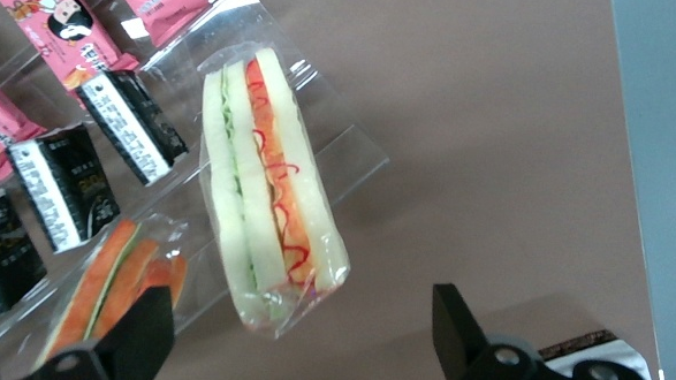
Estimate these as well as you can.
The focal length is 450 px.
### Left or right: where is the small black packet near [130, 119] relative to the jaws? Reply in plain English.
To center on the small black packet near [130, 119], the arm must translate left.

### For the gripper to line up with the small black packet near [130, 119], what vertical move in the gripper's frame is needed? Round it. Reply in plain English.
In the eye-in-hand camera, the up/down gap between the gripper's aim and the small black packet near [130, 119] is 0.05 metres up.

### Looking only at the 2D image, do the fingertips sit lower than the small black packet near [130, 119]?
Yes.

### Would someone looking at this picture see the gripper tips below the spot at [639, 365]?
No.

